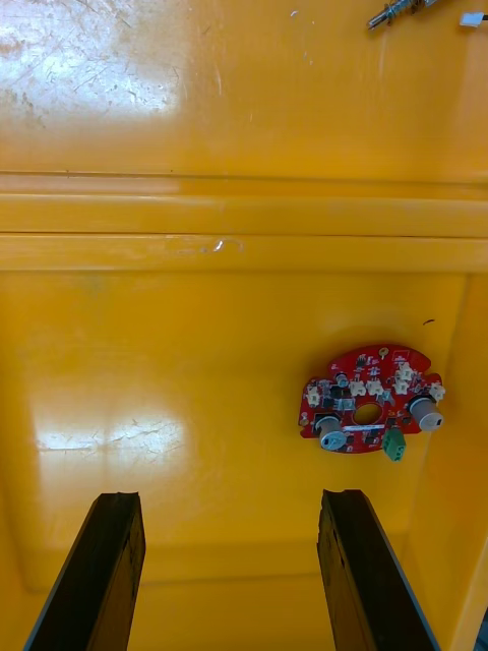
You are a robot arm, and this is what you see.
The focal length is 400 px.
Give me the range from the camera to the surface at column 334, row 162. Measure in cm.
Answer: 21.2 centimetres from the camera.
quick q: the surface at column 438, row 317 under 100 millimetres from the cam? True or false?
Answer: False
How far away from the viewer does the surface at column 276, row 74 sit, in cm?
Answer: It's 19.5 centimetres away.
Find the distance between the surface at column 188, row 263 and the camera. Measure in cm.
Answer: About 16.1 centimetres.
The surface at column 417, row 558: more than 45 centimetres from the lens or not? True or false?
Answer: False
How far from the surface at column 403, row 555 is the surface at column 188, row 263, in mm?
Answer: Roughly 311 millimetres in a straight line.
